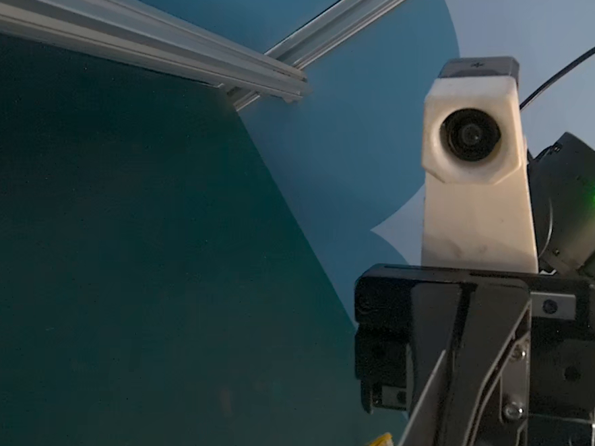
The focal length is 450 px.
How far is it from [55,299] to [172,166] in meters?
0.184

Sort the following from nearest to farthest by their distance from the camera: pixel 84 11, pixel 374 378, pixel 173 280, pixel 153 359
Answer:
1. pixel 374 378
2. pixel 84 11
3. pixel 153 359
4. pixel 173 280

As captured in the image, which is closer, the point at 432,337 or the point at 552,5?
the point at 432,337

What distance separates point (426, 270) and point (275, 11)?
46.5cm

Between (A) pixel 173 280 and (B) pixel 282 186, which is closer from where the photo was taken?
(A) pixel 173 280

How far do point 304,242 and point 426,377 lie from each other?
0.504 meters

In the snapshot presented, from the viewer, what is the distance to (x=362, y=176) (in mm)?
677

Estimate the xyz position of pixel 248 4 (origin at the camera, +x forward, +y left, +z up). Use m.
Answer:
(0.515, 0.046, 0.220)

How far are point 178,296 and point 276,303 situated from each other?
0.138 m

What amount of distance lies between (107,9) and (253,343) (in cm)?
27.4

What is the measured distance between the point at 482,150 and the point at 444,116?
0.019 metres

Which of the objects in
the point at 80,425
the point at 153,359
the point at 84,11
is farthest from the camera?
the point at 153,359

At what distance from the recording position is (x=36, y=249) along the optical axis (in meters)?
0.320

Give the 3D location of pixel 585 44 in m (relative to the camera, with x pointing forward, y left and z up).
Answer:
(0.536, -0.391, 0.227)

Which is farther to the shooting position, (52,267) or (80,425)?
(52,267)

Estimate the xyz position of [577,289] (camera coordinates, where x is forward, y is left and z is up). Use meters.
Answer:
(0.159, -0.111, -0.026)

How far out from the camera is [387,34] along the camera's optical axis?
628 millimetres

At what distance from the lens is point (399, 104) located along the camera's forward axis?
0.639 m

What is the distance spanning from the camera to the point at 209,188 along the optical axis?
51.1cm

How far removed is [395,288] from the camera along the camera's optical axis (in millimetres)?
178

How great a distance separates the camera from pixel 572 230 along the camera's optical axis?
20.6 cm

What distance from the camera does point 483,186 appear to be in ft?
0.506

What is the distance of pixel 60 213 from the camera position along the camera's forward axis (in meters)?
0.347
